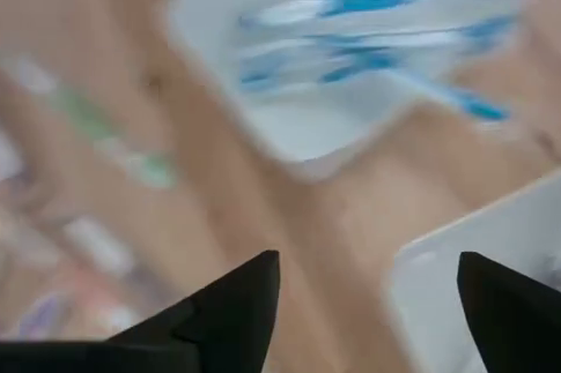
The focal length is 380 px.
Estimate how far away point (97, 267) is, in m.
0.27
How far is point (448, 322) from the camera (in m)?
0.23
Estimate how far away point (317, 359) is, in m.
0.26
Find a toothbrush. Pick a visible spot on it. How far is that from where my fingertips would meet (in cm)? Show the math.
Where the fingertips would meet: at (371, 266), depth ~ 10.9 cm
Toothbrush: at (147, 166), depth ~ 28.5 cm
Forward = object depth - fingertip depth = 28.5 - 10.9 = 17.6 cm
Right of the fingertips ~ -15.3 cm
Down from the fingertips ~ -4.6 cm
Straight-line distance = sqrt(forward**2 + right**2 + down**2) = sqrt(17.6**2 + (-15.3)**2 + (-4.6)**2) = 23.8 cm
